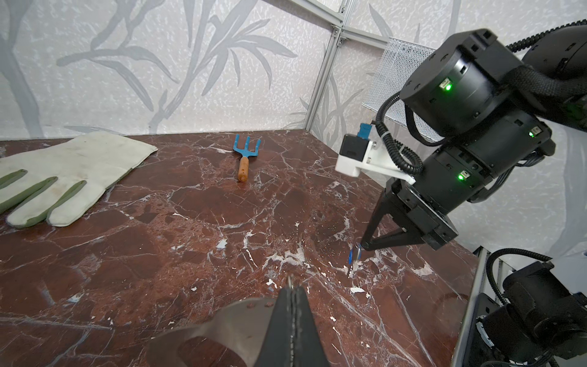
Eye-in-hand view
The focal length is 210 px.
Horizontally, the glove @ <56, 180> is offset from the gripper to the left.
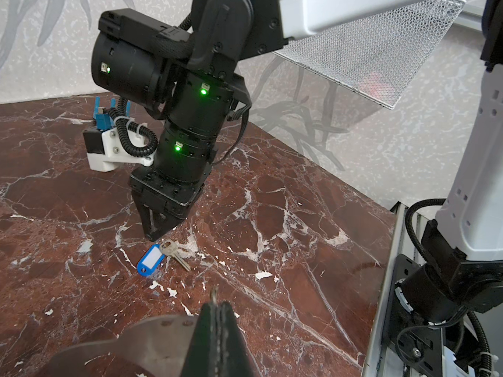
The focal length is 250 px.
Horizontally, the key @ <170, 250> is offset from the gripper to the left.
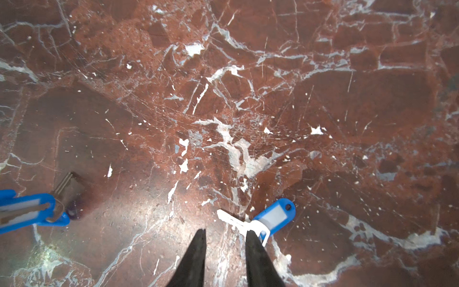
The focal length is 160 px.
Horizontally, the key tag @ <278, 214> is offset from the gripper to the right.
